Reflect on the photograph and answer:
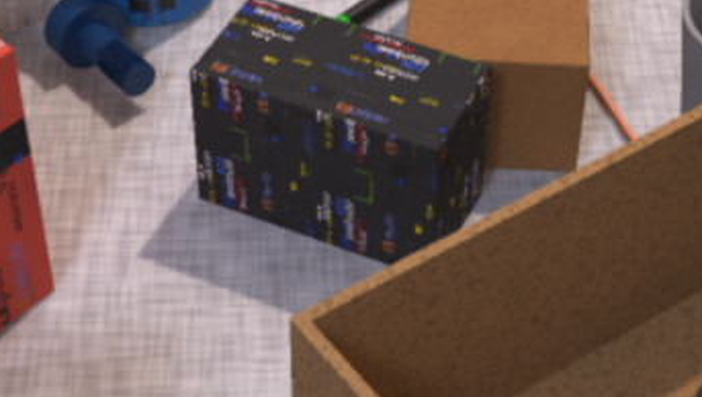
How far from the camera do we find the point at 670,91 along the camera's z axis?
2.951ft

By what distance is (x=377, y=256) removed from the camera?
81.3 centimetres

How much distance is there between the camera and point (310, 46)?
0.797 metres

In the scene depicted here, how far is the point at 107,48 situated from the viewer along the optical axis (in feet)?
2.885

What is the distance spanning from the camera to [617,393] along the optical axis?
29.92 inches
